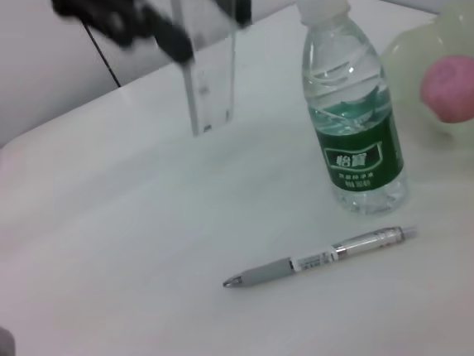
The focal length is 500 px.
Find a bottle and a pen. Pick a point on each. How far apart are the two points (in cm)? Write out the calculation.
Bottle: at (346, 91), depth ~ 33.9 cm
Pen: at (386, 236), depth ~ 36.6 cm
Gap in the image plane ~ 10.7 cm
Depth gap = 36.6 - 33.9 = 2.7 cm
Straight-line distance = sqrt(gap in the image plane**2 + depth gap**2) = sqrt(10.7**2 + 2.7**2) = 11.0 cm
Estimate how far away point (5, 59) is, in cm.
73.6
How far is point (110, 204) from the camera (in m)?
0.534
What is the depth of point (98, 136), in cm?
68.2
